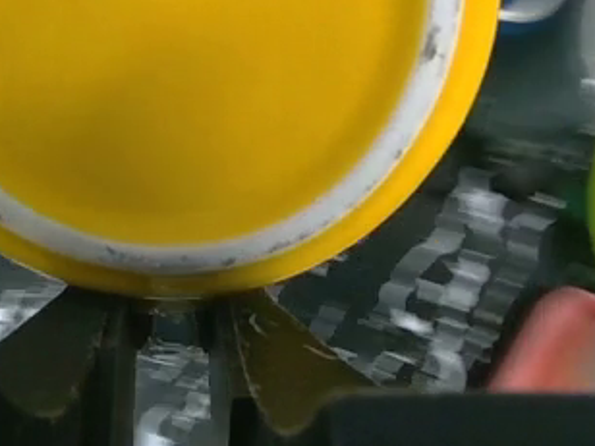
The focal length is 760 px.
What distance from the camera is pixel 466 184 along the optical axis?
436 millimetres

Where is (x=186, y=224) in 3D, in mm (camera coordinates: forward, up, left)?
(93, 0, 14)

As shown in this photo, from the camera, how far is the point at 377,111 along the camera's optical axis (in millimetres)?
93

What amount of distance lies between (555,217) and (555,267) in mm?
29

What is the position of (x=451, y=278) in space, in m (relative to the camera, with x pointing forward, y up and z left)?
(0.432, -0.030, -0.082)

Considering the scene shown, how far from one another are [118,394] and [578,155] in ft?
1.165

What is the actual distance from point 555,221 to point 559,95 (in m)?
0.111

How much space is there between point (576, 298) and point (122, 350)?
0.409 m

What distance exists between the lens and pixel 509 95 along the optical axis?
15.82 inches

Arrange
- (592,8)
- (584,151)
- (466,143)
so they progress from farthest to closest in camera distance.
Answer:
(466,143) > (584,151) > (592,8)

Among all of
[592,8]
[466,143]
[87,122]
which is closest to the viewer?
[87,122]

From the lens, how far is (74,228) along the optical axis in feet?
0.303

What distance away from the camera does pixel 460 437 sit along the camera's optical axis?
1.49 inches

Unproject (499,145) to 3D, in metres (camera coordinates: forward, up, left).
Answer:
(0.431, 0.043, -0.110)

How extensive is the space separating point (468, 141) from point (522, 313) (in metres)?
0.104

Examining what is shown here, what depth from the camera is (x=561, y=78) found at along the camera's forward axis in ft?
1.221

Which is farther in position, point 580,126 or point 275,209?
point 580,126

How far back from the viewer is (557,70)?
14.66 inches

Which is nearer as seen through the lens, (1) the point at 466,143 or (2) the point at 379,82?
(2) the point at 379,82

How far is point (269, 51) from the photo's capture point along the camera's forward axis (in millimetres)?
90

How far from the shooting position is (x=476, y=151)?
0.439 m

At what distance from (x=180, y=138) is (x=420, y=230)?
340 mm

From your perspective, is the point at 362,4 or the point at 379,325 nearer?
the point at 362,4
